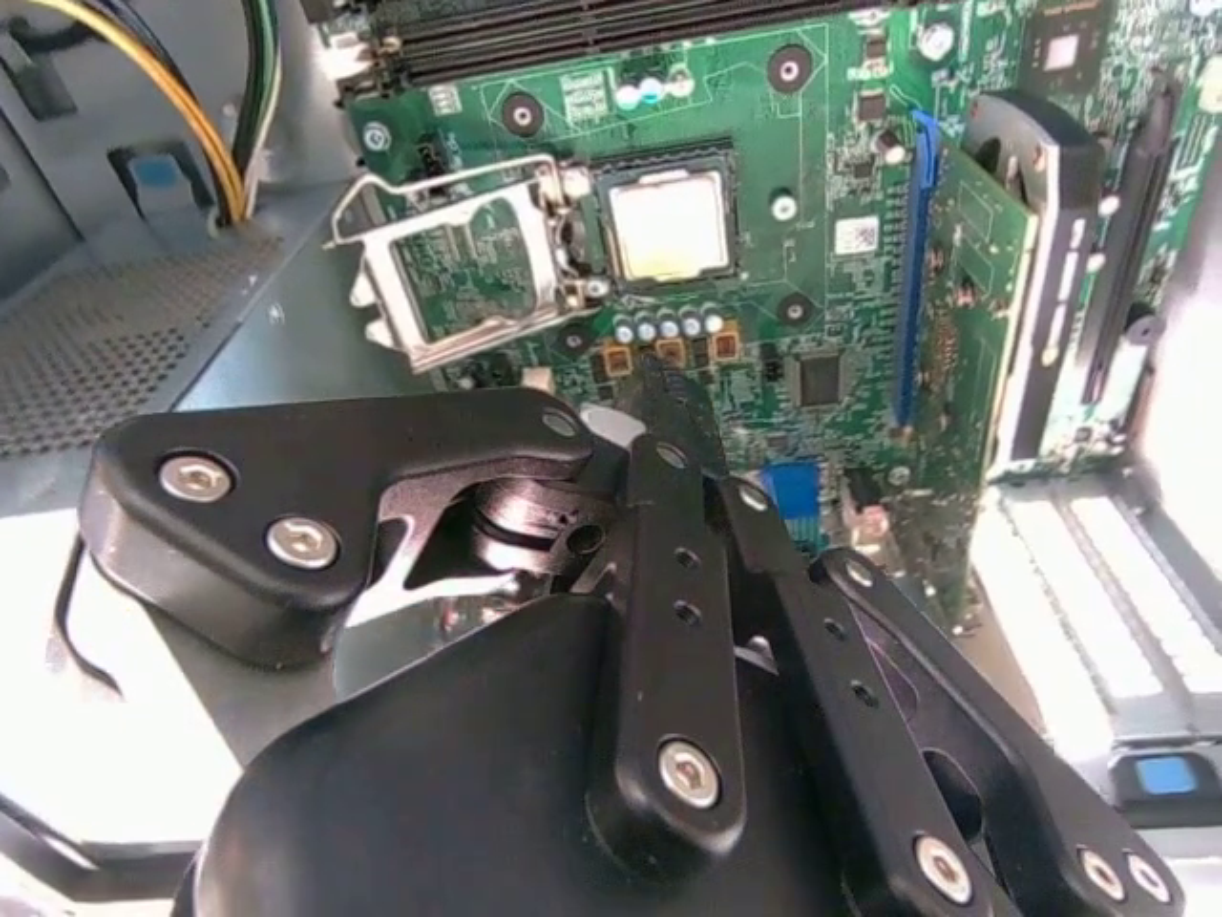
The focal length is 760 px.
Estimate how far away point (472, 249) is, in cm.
24.3
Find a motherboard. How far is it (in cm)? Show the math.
Position in the image: (898, 224)
Endpoints: (371, 313), (1158, 313)
Apparent size = 1158 − 371 = 787 px
Real size ≈ 24.9 cm
Distance = focal length × real size ÷ apparent size = 760 × 24.9 ÷ 787 = 24.0 cm
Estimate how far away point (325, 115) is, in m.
0.226
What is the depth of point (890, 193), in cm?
22.7
